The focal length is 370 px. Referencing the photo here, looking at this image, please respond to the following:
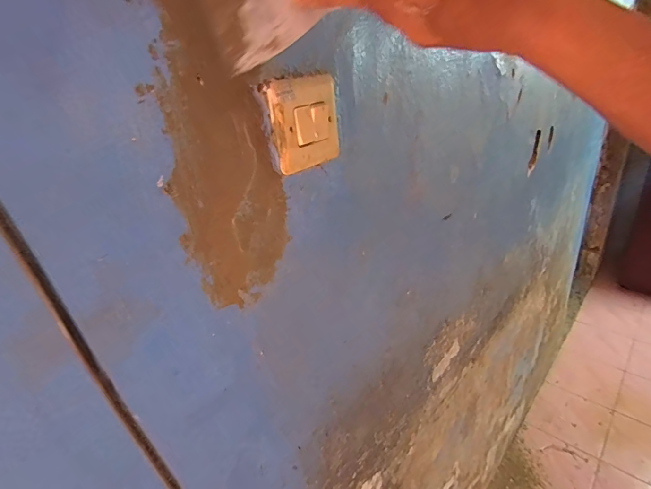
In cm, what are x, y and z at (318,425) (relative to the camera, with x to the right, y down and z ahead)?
(-0.9, 24.5, 49.3)

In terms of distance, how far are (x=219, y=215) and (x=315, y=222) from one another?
11.0cm

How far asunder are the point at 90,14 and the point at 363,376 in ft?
1.660

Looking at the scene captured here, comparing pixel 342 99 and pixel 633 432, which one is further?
pixel 633 432

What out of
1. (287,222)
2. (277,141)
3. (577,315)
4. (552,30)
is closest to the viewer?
(552,30)

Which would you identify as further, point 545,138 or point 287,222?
point 545,138

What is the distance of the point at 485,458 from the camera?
4.080ft

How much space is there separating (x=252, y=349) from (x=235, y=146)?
200 millimetres

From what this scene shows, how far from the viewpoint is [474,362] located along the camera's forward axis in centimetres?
92.9

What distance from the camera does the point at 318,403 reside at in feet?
1.571

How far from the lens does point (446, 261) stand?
657 mm

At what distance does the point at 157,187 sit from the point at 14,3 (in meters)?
0.120

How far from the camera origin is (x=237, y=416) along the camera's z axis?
378 mm

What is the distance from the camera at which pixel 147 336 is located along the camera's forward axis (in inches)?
11.34

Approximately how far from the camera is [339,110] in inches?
14.93

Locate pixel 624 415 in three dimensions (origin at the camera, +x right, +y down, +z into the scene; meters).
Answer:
(1.284, 0.734, 1.569)

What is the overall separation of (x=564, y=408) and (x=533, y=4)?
6.234 ft

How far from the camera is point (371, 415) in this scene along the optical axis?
0.590 m

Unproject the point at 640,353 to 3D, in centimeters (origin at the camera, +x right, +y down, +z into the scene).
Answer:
(157.5, 54.4, 182.3)

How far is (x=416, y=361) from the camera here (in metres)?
0.682

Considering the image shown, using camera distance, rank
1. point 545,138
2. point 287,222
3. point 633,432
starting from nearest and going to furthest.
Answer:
1. point 287,222
2. point 545,138
3. point 633,432

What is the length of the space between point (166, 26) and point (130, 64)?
37mm

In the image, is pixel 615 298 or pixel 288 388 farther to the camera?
pixel 615 298
